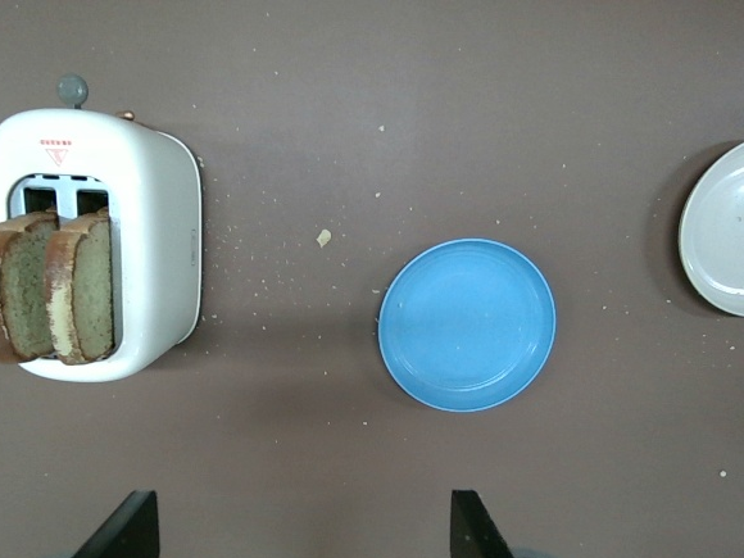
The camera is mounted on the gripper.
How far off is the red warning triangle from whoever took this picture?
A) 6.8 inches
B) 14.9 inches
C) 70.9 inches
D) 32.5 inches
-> B) 14.9 inches
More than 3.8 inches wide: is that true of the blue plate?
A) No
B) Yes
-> B) Yes
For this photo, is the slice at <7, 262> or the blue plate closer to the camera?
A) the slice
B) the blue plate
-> A) the slice
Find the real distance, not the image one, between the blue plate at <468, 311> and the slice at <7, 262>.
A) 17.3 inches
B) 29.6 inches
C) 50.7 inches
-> A) 17.3 inches
